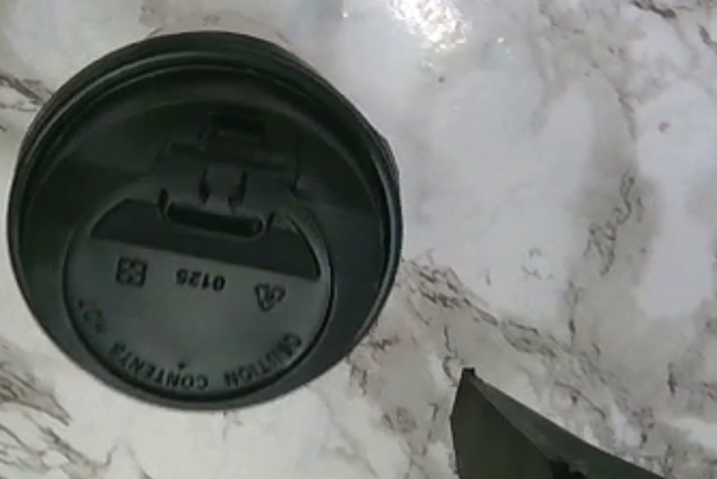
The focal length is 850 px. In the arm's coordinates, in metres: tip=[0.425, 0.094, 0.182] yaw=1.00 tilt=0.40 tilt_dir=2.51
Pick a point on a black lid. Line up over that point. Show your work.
Black lid: pixel (205, 220)
Spot straight below the gripper: (213, 289)
Offset right in the picture: about -0.001 m
Offset up in the picture: about 0.017 m
Picture right, in the arm's axes = (cos(yaw), sin(yaw)) = (cos(1.00), sin(1.00)) = (0.540, 0.841)
Picture up, in the arm's axes = (-sin(yaw), cos(yaw)) = (-0.841, 0.540)
Move = offset right * picture right + offset up * picture up = -0.001 * (0.540, 0.841) + 0.017 * (-0.841, 0.540) = (-0.015, 0.008) m
New position = tip + move = (0.425, 0.094) + (-0.015, 0.008) = (0.410, 0.102) m
Distance to move = sqrt((-0.015)^2 + 0.008^2) = 0.017 m
Lined up already (within 0.02 m)? 0.017 < 0.02, so yes
